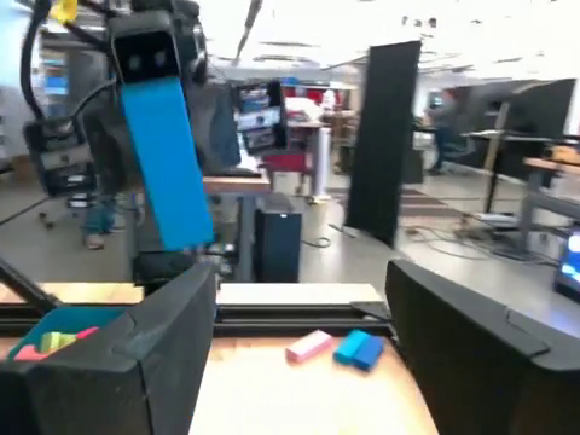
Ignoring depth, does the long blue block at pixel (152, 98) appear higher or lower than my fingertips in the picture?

higher

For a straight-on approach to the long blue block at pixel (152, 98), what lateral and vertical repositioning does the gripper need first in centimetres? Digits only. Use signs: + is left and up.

[+6.6, +4.1]

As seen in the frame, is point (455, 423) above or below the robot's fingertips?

below

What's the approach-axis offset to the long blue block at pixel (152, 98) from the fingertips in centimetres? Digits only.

11.5

